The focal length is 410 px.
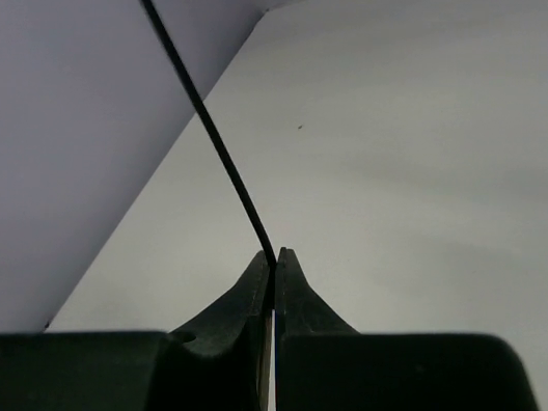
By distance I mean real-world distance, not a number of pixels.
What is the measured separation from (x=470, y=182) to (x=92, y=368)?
294 millimetres

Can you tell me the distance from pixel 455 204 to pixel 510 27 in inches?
7.01

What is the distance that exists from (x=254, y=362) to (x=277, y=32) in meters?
0.665

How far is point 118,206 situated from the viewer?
0.700 meters

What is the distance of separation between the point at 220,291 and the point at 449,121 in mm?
252

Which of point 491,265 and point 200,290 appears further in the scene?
point 200,290

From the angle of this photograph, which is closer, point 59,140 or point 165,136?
point 59,140

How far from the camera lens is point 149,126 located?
0.705m

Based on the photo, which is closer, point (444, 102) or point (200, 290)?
point (444, 102)

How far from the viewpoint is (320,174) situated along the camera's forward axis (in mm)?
391

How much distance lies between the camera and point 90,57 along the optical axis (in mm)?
635

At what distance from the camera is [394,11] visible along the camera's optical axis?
18.25 inches

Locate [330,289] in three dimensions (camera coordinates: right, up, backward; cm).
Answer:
(4.3, -6.3, -31.0)

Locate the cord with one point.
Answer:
(207, 120)

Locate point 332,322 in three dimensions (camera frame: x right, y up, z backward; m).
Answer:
(0.012, -0.023, -0.082)

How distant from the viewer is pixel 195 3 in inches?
27.95

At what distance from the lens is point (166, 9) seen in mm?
685

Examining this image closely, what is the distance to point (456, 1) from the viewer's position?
40.4 cm
